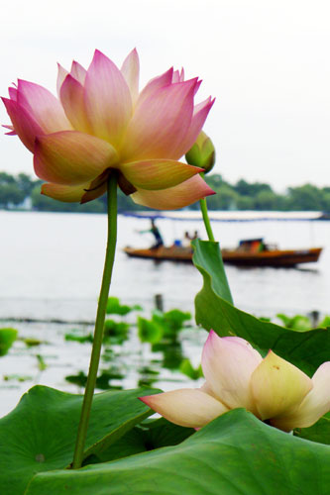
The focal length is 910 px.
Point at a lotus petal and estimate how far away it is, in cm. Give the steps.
Pixel: (107, 99)
Endpoints: (99, 51), (114, 146)
Apparent span = sqrt((114 - 99)^2 + (146 - 51)^2) = 96 px
Real span ≈ 10.2 cm
Distance = focal length * real span / apparent span = 910 * 10.2 / 96 = 96.7 cm
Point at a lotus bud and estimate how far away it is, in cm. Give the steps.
Pixel: (202, 152)
Endpoints: (202, 131), (204, 172)
Apparent span = sqrt((204 - 202)^2 + (172 - 131)^2) = 41 px
Real span ≈ 5.9 cm
Distance = focal length * real span / apparent span = 910 * 5.9 / 41 = 131.0 cm
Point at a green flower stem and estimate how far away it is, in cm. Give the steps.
Pixel: (99, 323)
Endpoints: (75, 468), (114, 171)
Apparent span = sqrt((114 - 75)^2 + (468 - 171)^2) = 300 px
Real span ≈ 30.0 cm
Distance = focal length * real span / apparent span = 910 * 30.0 / 300 = 91.0 cm
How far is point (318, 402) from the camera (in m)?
0.92
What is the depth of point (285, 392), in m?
0.90
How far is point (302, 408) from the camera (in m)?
0.92
